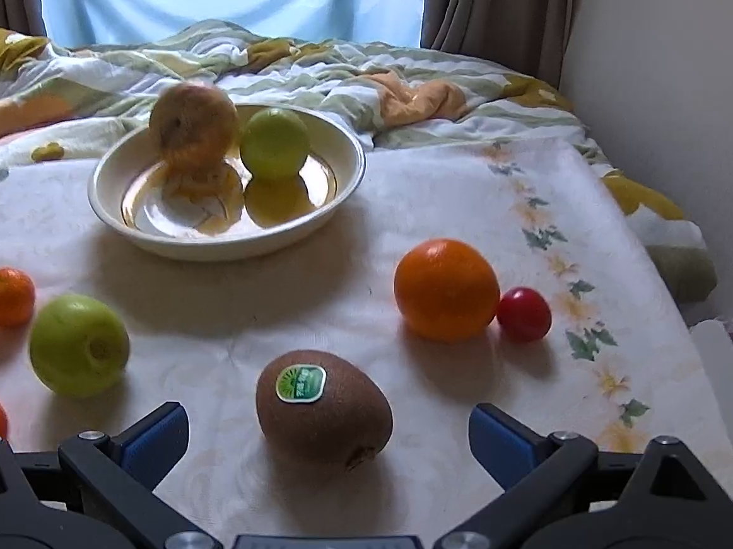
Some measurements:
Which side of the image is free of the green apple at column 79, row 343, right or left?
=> Right
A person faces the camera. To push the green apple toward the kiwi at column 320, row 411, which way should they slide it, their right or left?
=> Left
